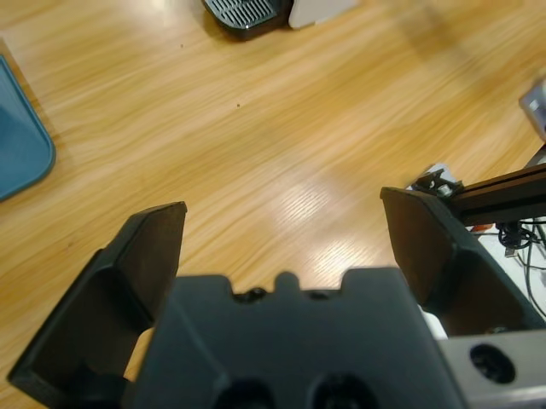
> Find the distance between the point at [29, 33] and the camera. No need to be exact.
It's roughly 269 mm from the lens.
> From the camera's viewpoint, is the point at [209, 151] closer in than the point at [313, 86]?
yes
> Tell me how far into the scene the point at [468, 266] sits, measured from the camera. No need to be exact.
I'd say 72 mm.
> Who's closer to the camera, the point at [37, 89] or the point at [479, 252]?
The point at [479, 252], by the look of it.
